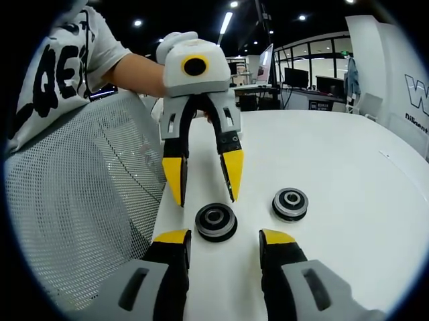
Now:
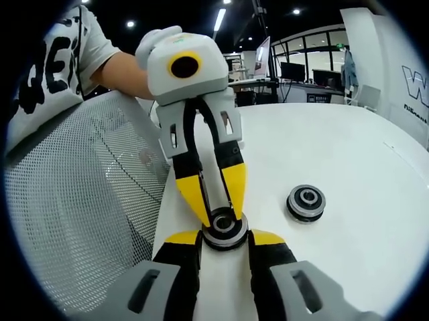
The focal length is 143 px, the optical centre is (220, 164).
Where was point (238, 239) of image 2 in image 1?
[227, 230]
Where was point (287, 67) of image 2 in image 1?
[291, 73]
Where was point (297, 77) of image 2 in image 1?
[300, 83]
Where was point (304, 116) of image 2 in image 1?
[302, 122]
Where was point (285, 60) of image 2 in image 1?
[289, 66]
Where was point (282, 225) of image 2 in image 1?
[267, 222]
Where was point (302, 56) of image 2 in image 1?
[306, 62]
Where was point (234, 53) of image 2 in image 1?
[239, 56]
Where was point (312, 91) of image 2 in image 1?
[314, 97]
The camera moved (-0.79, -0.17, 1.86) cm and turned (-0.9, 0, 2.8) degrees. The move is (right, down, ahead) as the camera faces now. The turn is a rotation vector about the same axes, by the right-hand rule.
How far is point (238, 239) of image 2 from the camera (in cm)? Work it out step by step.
Same point in image 1: (227, 230)
Lens distortion: too large to triangulate
Estimated depth ≈ 10.7 cm
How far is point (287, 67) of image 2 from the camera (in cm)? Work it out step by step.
Same point in image 1: (291, 73)
Lens distortion: too large to triangulate
Estimated depth ≈ 166.0 cm
